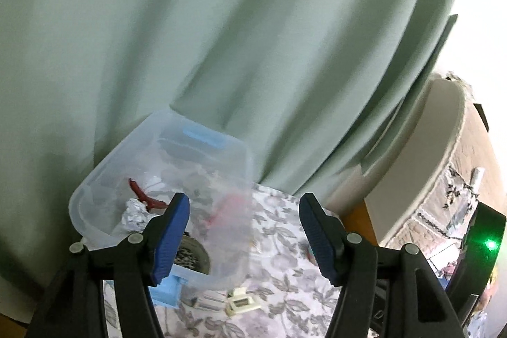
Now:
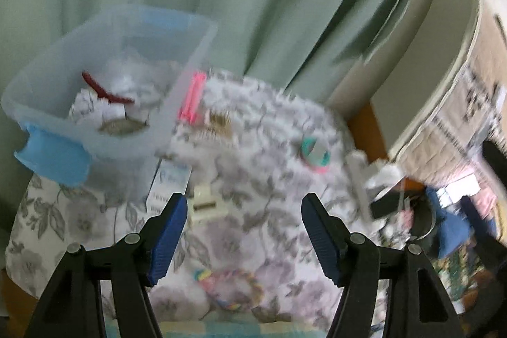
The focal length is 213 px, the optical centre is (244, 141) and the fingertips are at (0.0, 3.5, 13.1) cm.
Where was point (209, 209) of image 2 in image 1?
[244, 304]
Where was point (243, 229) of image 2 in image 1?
[269, 316]
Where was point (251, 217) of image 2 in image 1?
[274, 307]
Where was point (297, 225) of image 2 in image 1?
[307, 309]
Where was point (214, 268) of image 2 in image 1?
out of view
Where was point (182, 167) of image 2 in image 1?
[221, 273]
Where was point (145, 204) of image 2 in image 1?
[194, 302]
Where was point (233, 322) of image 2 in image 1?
out of view
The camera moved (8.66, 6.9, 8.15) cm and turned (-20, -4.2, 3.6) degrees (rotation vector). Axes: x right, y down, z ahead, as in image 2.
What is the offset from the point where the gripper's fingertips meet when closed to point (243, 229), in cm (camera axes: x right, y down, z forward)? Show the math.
Same point in image 1: (269, 316)
Lens distortion: too large to triangulate
Estimated depth ≈ 28.8 cm
Right of the camera ≈ 0.0 cm
Down from the camera ≈ 12.8 cm
From the fingertips = (right, down, depth) - fingertips = (0.0, 12.8, 28.8) - (0.0, 3.5, 13.1) = (0.0, 9.3, 15.7) cm
Between the fingers? no
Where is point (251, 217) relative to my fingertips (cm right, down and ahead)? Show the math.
Same point in image 1: (274, 307)
Lens distortion: too large to triangulate
Estimated depth ≈ 30.4 cm
Right of the camera ≈ 1.1 cm
Down from the camera ≈ 11.4 cm
From the fingertips = (right, down, depth) - fingertips = (1.1, 11.4, 30.4) - (0.0, 3.5, 13.1) = (1.1, 7.9, 17.3) cm
Between the fingers? no
